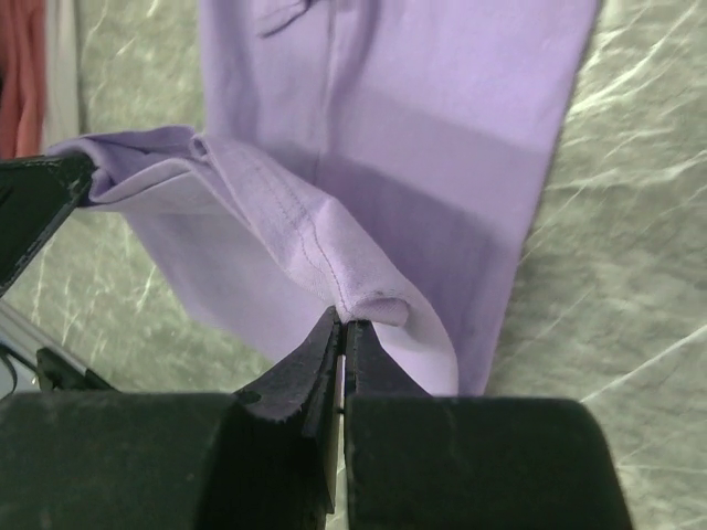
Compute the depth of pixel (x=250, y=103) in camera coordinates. It's 0.276 metres away.
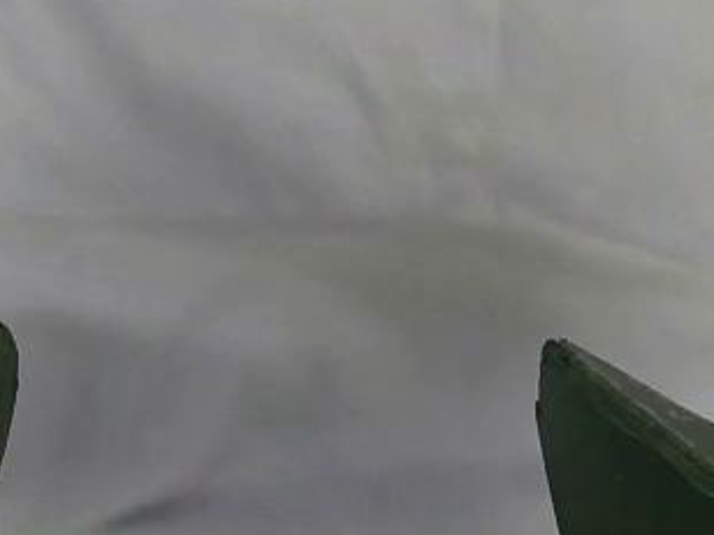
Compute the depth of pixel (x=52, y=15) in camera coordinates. It's 0.184 metres away.
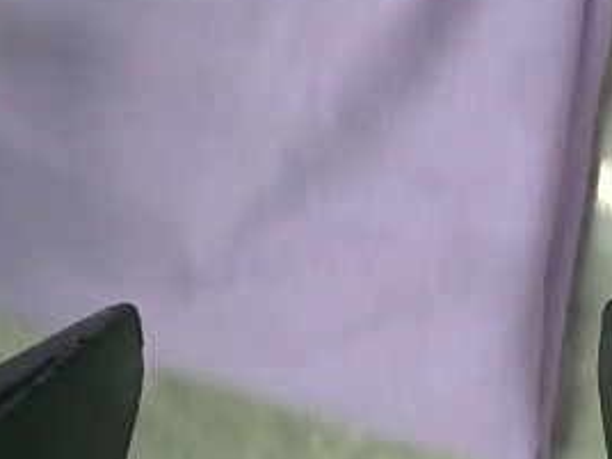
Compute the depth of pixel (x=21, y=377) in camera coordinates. It's 0.112 metres away.
